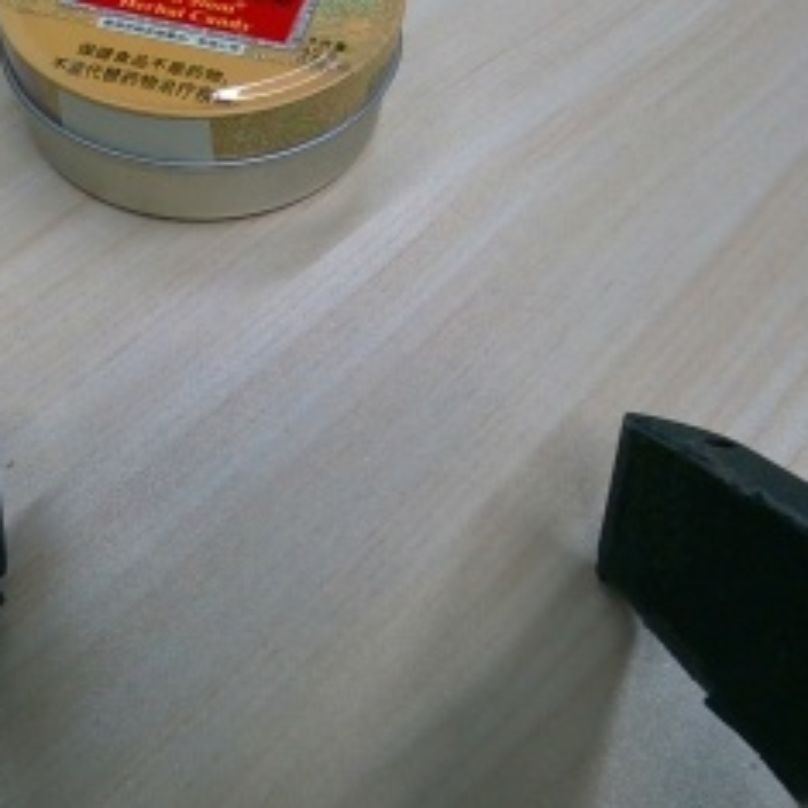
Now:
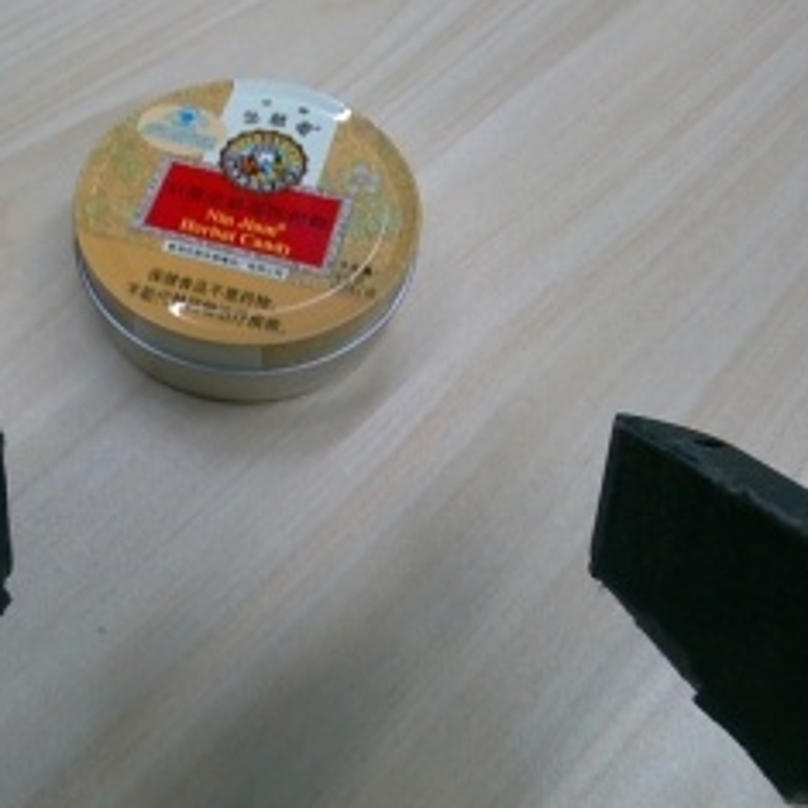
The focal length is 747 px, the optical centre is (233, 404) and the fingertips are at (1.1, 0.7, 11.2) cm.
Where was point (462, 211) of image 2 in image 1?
[456, 37]
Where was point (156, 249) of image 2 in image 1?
[89, 24]
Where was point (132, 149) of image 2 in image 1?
out of view
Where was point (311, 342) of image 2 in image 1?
[270, 118]
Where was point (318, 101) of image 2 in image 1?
out of view
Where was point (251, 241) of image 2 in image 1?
[203, 17]
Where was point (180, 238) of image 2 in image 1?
[118, 15]
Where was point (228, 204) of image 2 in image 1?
out of view
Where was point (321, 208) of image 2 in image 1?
out of view
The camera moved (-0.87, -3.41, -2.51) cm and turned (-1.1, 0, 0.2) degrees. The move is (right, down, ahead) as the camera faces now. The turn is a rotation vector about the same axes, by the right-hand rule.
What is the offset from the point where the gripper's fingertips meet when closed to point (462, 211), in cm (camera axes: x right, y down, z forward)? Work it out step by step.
Match in image 1: (456, 37)
Lens distortion: small
Corrected for the turn = (456, 37) rotated by (1.1, 0, -0.2) degrees = (457, 18)
Shift in y = 18 - 211 = -193 px
Pixels from centre = 18 - 404 = -386 px
Depth = (focal length × move down - pixels from centre × move ahead) / shift = (747 × (-3.41) - (-386) × (-2.51)) / (-193) = (-2547.27 - 968.86) / (-193) = -3516.13 / (-193) = 18.2 cm
Right of the camera = (x - centre x) × depth / focal length = (462 - 233) × 18.2 / 747 = 5.6 cm
Down from the camera = (y - centre y) × depth / focal length = (211 - 404) × 18.2 / 747 = -4.7 cm
From the fingertips = (right, down, depth) - fingertips = (5.6, -4.7, 18.2) - (1.1, 0.7, 11.2) = (4.5, -5.4, 7.0) cm
Between the fingers? no
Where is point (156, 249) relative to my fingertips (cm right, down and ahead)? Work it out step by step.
Match in image 1: (89, 24)
Lens distortion: small
Corrected for the turn = (89, 24) rotated by (1.1, 0, -0.2) degrees = (86, 6)
Shift in y = 6 - 249 = -243 px
Pixels from centre = 6 - 404 = -398 px
Depth = (focal length × move down - pixels from centre × move ahead) / shift = (747 × (-3.41) - (-398) × (-2.51)) / (-243) = (-2547.27 - 998.98) / (-243) = -3546.25 / (-243) = 14.6 cm
Right of the camera = (x - centre x) × depth / focal length = (156 - 233) × 14.6 / 747 = -1.5 cm
Down from the camera = (y - centre y) × depth / focal length = (249 - 404) × 14.6 / 747 = -3.0 cm
From the fingertips = (right, down, depth) - fingertips = (-1.5, -3.0, 14.6) - (1.1, 0.7, 11.2) = (-2.6, -3.7, 3.4) cm
Between the fingers? no
